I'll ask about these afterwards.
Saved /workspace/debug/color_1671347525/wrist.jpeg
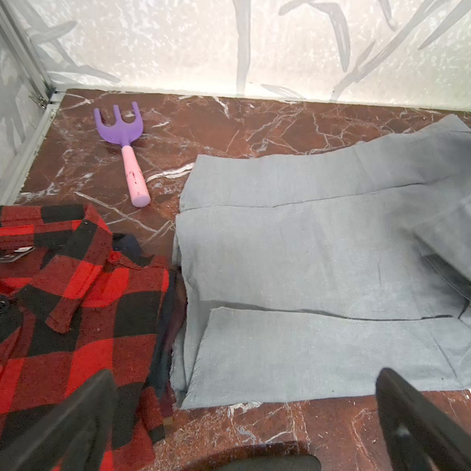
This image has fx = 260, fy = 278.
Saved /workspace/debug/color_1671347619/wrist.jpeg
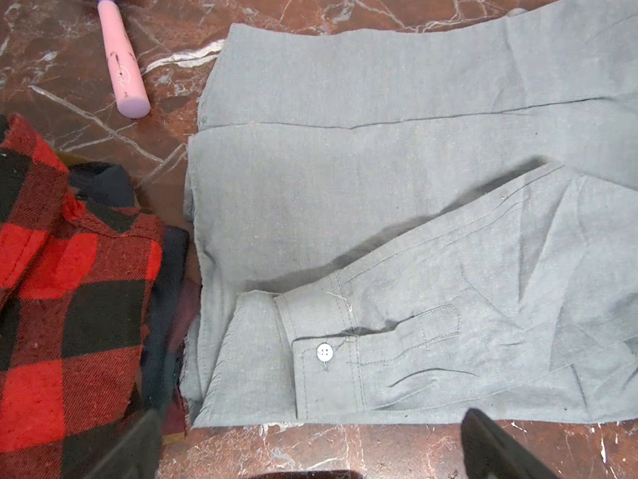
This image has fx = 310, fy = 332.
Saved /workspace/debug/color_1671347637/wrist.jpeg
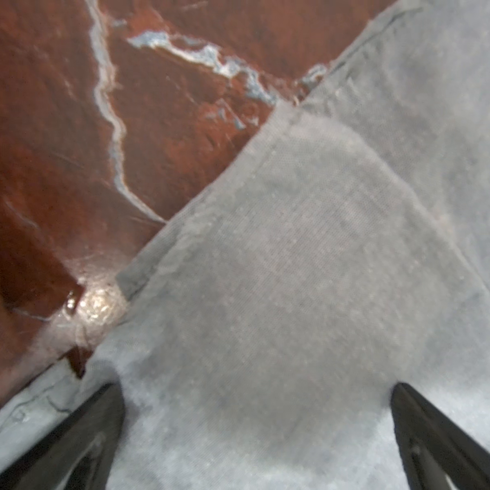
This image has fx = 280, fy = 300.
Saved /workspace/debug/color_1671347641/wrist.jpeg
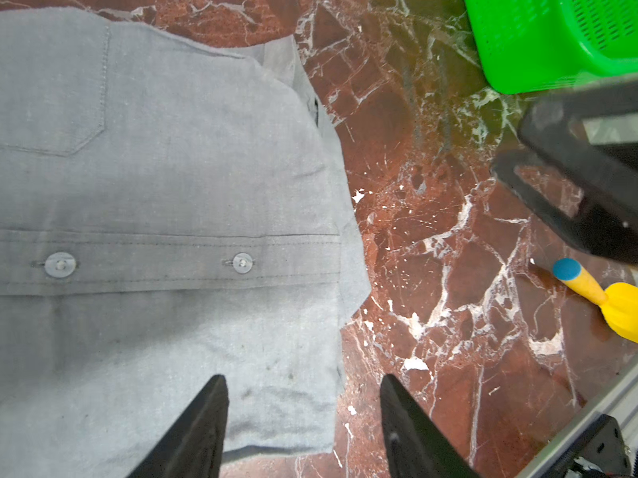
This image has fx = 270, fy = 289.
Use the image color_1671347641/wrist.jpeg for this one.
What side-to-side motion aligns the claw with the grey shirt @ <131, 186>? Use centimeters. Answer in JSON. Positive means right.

{"right_cm": -9.6}

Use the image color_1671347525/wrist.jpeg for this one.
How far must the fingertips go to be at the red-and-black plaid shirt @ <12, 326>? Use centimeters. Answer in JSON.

{"result_cm": 24.2}

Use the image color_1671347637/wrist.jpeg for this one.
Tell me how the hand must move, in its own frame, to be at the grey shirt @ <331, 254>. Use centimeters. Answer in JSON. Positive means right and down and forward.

{"right_cm": 2.5, "down_cm": -4.5, "forward_cm": 1.6}

